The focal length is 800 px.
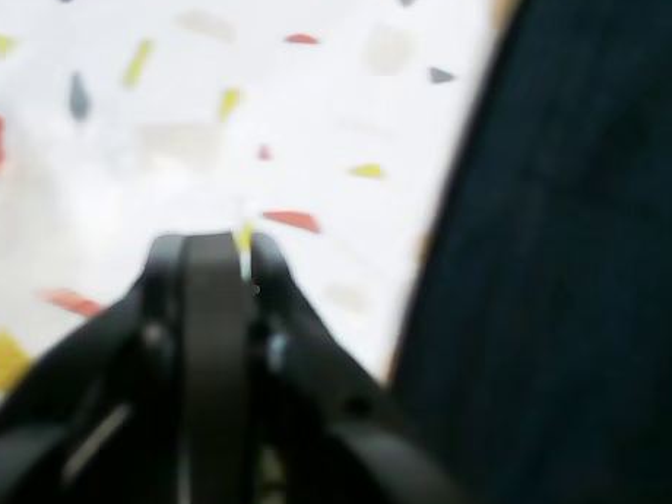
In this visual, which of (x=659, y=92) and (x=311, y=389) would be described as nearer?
(x=311, y=389)

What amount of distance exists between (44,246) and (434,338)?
0.086 metres

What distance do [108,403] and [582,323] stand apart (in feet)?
0.394

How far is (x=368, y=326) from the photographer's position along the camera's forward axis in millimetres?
172

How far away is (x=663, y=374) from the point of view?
178mm

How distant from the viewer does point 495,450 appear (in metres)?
0.167

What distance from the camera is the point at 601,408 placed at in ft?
0.568

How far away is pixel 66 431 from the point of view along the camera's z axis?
0.078m

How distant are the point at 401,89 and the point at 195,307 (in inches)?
4.14

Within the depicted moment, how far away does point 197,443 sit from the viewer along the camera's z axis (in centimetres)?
9.5

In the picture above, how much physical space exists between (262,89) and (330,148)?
0.021m

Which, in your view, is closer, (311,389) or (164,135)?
(311,389)

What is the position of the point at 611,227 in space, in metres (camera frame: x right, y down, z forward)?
(0.059, -0.005, 0.186)

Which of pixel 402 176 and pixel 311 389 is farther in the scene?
pixel 402 176

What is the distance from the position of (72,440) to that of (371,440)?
31mm

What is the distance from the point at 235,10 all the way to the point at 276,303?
4.16 inches

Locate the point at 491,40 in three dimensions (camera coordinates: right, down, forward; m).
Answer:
(0.035, -0.048, 0.198)

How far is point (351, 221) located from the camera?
179mm

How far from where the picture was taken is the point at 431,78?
0.193m

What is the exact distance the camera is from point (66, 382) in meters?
0.086

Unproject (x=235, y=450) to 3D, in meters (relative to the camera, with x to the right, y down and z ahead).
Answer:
(-0.012, 0.024, 0.095)
